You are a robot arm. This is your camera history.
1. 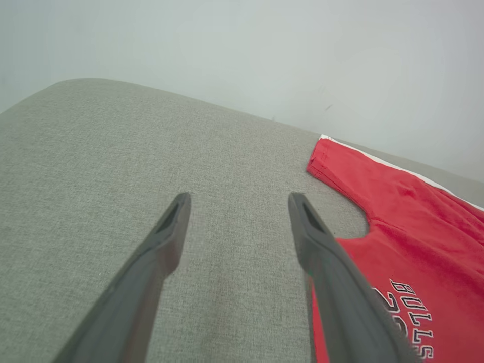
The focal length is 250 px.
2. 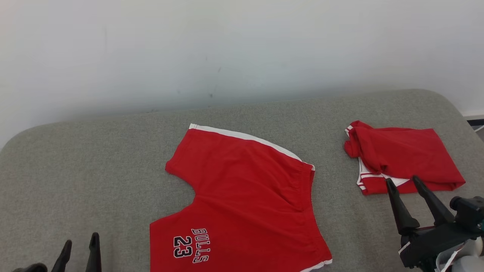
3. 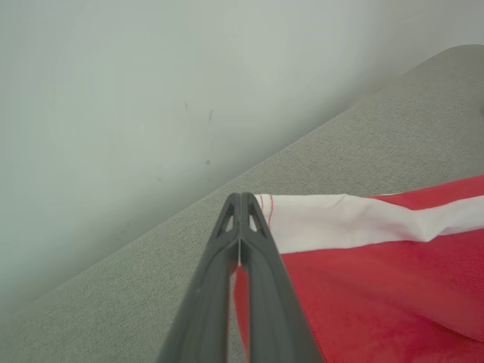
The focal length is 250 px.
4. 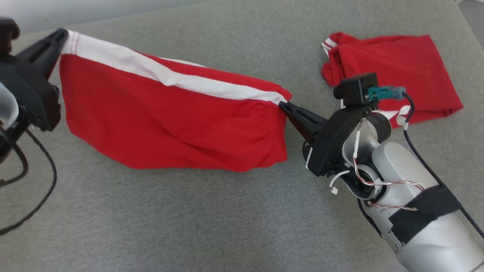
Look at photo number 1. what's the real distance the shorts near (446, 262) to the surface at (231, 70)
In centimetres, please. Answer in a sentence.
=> Going straight from the shorts near (446, 262) to the surface at (231, 70) covers 47.8cm.
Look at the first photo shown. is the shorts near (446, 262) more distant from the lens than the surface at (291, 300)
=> yep
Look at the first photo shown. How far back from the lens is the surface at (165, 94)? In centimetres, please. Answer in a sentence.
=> The depth at the surface at (165, 94) is 37.9cm.
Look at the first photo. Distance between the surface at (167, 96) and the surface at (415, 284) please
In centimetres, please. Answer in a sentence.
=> Taking depth into account, the surface at (167, 96) and the surface at (415, 284) are 38.1cm apart.
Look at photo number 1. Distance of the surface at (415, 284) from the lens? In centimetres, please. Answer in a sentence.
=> The surface at (415, 284) appears at a camera distance of 21.1cm.
